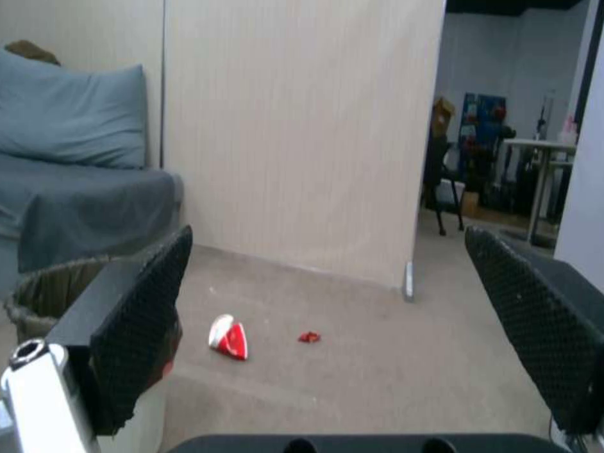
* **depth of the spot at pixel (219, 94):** 159 centimeters
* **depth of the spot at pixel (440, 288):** 167 centimeters
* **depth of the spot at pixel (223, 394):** 77 centimeters
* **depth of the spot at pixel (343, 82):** 145 centimeters
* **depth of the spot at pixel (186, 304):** 116 centimeters
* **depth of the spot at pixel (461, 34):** 554 centimeters
